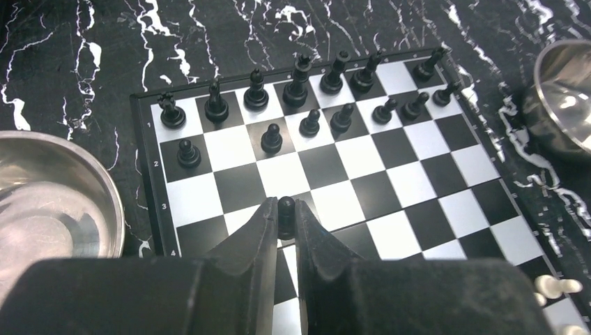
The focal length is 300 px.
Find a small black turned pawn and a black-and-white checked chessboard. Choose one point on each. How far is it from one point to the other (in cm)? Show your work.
Small black turned pawn: pixel (272, 141), depth ≈ 22.0 cm
Black-and-white checked chessboard: pixel (398, 184), depth ≈ 23.1 cm
Difference across the image ≈ 10.2 cm
Depth difference = 23.1 - 22.0 = 1.1 cm
Straight-line distance = sqrt(difference across the image^2 + depth difference^2) = sqrt(10.2^2 + 1.1^2) = 10.3 cm
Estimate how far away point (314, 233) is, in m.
0.098
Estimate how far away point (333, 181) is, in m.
0.224
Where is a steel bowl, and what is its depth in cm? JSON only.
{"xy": [557, 102], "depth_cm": 31.0}
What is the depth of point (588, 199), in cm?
27.3
